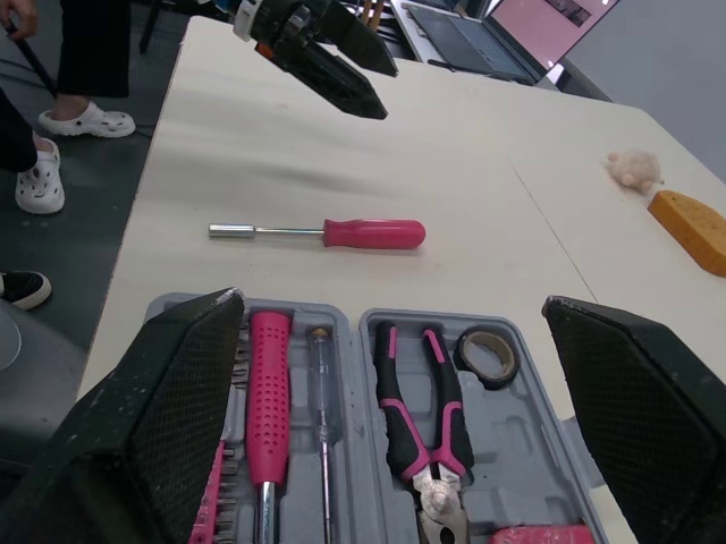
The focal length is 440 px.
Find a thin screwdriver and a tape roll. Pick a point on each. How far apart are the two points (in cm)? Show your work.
Thin screwdriver: at (359, 232), depth ≈ 35.5 cm
Tape roll: at (478, 334), depth ≈ 30.8 cm
Offset in the image plane ≈ 11.2 cm
Depth offset = 35.5 - 30.8 = 4.7 cm
Total distance = sqrt(offset in the image plane^2 + depth offset^2) = sqrt(11.2^2 + 4.7^2) = 12.1 cm
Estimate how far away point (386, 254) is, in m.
0.37
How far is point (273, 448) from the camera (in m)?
0.22
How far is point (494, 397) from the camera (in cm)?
28.5
